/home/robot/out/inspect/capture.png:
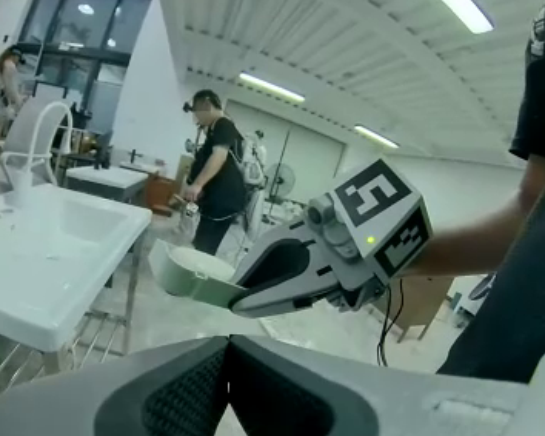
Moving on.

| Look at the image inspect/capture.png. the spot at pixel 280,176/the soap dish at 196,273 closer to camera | The soap dish at 196,273. |
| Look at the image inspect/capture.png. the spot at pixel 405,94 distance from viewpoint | 3.16 meters. |
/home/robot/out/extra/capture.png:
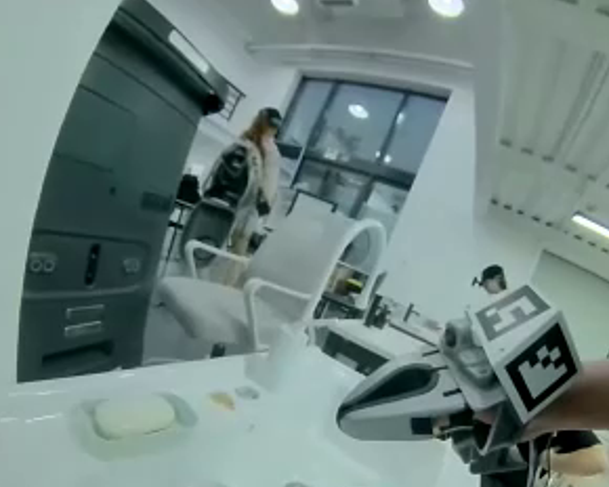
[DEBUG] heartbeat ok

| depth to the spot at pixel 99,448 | 0.24 meters. |
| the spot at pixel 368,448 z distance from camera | 0.56 meters. |
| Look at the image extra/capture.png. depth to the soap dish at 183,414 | 0.35 meters. |
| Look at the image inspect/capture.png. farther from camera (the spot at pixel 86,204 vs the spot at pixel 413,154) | The spot at pixel 413,154. |
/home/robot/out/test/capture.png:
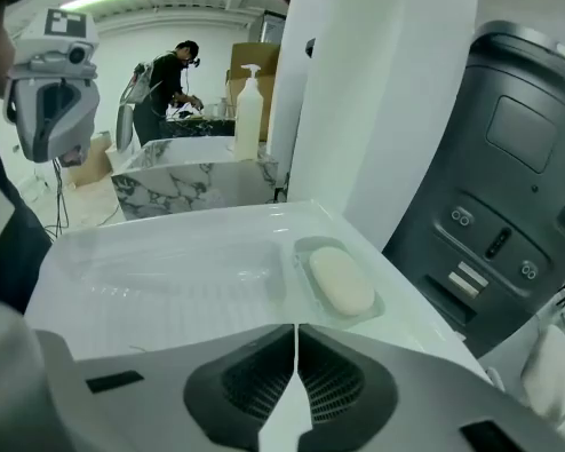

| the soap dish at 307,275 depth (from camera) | 0.19 meters. |
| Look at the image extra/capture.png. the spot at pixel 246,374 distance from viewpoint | 0.51 meters. |
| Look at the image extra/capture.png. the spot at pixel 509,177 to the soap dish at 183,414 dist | 4.39 meters. |
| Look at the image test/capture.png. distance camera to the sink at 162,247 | 0.20 meters. |
